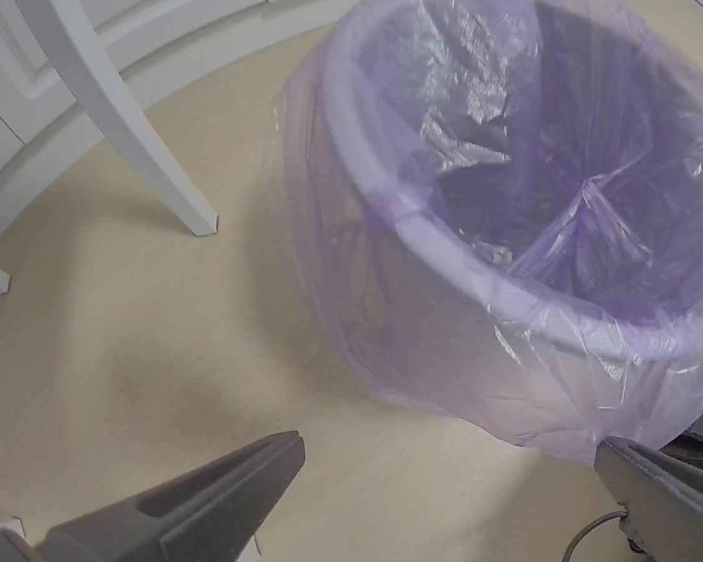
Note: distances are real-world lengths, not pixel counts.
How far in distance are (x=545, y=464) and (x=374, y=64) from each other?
357 mm

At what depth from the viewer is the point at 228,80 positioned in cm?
46.8

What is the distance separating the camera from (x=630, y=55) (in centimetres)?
12.9

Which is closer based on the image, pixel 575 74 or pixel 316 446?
pixel 575 74

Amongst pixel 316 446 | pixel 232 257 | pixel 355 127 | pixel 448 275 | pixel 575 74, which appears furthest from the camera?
pixel 232 257

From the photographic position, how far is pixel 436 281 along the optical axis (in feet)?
0.288

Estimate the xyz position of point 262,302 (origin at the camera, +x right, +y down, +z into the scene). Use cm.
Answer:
(-9.2, 2.1, 33.9)

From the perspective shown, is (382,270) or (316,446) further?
(316,446)

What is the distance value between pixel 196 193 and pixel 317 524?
334 mm

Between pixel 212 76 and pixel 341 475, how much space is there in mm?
580

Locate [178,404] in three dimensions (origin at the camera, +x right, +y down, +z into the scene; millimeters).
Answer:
(-179, 120, 311)

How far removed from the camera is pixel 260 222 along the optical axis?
0.373 metres

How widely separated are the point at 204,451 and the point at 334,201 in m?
0.297

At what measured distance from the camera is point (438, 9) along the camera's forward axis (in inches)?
5.78

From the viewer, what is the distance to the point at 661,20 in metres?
0.583

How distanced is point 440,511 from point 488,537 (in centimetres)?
5.6

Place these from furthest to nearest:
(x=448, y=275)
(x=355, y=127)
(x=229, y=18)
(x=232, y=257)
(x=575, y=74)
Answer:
(x=229, y=18) > (x=232, y=257) > (x=575, y=74) > (x=355, y=127) > (x=448, y=275)

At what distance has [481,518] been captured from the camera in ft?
0.804

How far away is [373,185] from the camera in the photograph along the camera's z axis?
3.80 inches

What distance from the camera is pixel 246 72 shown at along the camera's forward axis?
0.472 m

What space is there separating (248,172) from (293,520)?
37.9cm

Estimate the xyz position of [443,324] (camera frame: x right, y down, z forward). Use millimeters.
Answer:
(28, 13, 97)

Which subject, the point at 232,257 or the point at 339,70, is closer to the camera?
the point at 339,70
